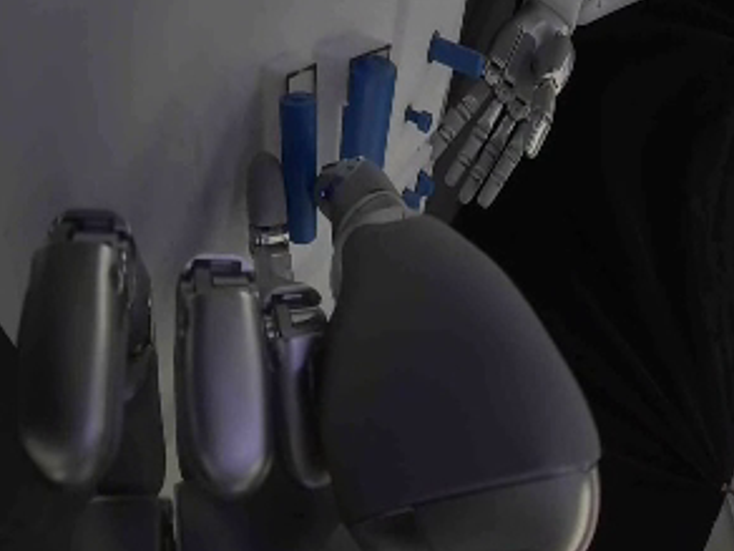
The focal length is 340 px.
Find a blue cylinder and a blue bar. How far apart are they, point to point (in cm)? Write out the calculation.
Blue cylinder: at (373, 79), depth: about 17.2 cm
Blue bar: at (468, 64), depth: about 25.5 cm
Offset across the image: about 9.9 cm
Depth offset = 25.5 - 17.2 = 8.3 cm
Total distance = sqrt(offset across the image^2 + depth offset^2) = sqrt(9.9^2 + 8.3^2) = 12.9 cm
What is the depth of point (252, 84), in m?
0.135
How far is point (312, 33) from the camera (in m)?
0.153
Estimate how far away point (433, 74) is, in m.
0.310
